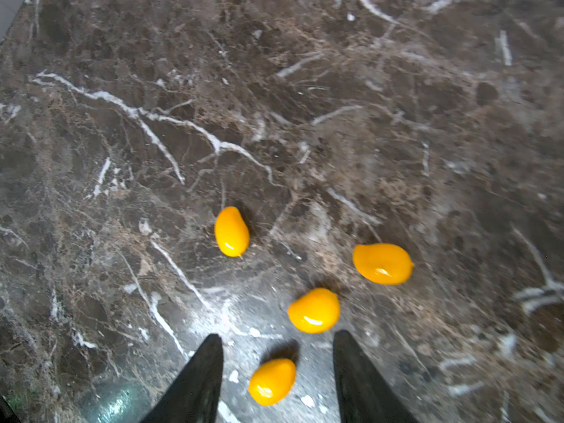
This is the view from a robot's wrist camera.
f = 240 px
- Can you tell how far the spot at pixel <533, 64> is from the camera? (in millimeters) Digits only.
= 177
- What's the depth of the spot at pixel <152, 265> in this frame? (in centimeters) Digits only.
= 22.3
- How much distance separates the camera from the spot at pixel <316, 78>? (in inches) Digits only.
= 8.1
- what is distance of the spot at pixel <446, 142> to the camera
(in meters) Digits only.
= 0.184
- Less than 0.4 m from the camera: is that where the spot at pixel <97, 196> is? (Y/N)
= Y
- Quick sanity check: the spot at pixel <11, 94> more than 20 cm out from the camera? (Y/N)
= Y
